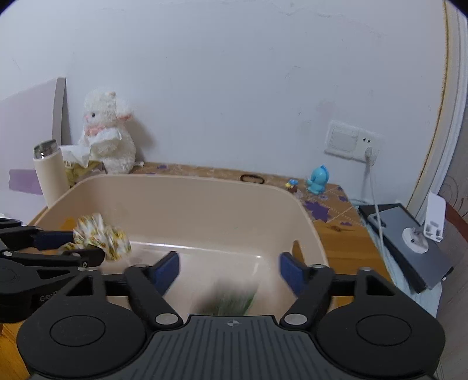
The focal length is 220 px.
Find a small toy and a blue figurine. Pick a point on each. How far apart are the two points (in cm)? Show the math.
Small toy: pixel (292, 184), depth: about 52.3 cm
Blue figurine: pixel (319, 179), depth: about 50.1 cm
Difference across the image: about 6.6 cm
Depth difference = 52.3 - 50.1 = 2.2 cm
Total distance = sqrt(difference across the image^2 + depth difference^2) = sqrt(6.6^2 + 2.2^2) = 7.0 cm
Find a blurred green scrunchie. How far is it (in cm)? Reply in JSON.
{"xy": [231, 298], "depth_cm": 26.3}
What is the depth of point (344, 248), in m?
0.365
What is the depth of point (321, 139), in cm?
52.6
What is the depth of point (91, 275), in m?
0.075
